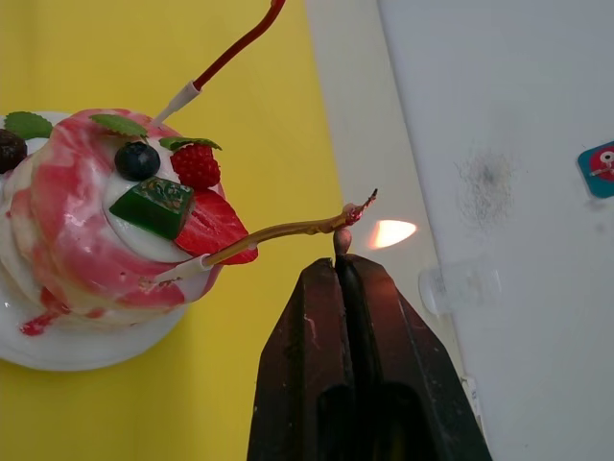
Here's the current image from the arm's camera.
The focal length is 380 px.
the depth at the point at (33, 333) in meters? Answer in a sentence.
Relative to the camera, the point at (33, 333) sits at a depth of 0.15 m.
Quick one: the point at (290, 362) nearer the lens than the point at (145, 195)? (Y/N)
Y
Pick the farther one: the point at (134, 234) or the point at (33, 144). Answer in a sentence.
Between the point at (134, 234) and the point at (33, 144), the object deeper in the scene is the point at (33, 144).
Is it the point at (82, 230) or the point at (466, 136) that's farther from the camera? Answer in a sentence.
Of the two, the point at (82, 230) and the point at (466, 136), the farther is the point at (466, 136).
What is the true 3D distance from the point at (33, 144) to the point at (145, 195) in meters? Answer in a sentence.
The vector from the point at (33, 144) to the point at (145, 195) has a length of 0.09 m.
